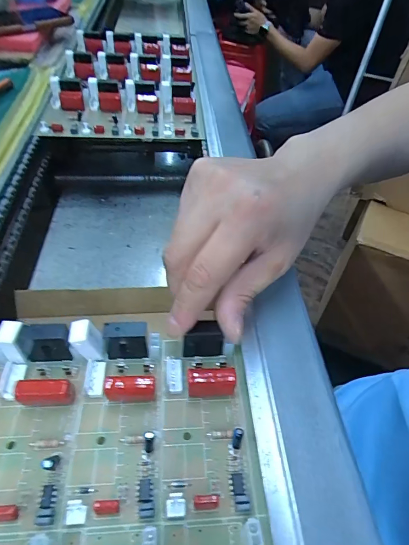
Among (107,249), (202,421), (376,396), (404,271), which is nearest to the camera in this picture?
(202,421)

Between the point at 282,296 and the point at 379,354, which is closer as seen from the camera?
the point at 282,296

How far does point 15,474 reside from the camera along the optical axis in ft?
0.562

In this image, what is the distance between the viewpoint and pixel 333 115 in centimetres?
176.0

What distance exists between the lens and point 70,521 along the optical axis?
0.158m

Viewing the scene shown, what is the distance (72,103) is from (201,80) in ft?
0.605

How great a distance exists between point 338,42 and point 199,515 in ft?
6.304

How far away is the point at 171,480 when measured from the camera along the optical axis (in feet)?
0.570

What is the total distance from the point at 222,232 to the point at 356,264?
679 millimetres

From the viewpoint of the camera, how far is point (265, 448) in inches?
7.08

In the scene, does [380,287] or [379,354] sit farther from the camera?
[379,354]

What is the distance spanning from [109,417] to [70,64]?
500 millimetres

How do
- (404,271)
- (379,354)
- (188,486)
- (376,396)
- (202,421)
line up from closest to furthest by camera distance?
(188,486), (202,421), (376,396), (404,271), (379,354)

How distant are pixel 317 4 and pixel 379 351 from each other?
6.235 ft

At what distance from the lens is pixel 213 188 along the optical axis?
0.185 metres

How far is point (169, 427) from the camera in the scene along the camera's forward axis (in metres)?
0.191

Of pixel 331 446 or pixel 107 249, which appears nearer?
pixel 331 446

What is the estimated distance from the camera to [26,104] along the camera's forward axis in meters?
0.421

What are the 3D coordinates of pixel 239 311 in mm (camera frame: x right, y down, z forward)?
(19, 22, 196)

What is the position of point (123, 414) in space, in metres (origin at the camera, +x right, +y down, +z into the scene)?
(-0.044, 0.077, 0.193)

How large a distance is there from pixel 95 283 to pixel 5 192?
0.123m

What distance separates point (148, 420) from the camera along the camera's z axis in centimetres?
19.2

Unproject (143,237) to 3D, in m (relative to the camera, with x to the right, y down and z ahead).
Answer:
(-0.075, -0.043, 0.443)
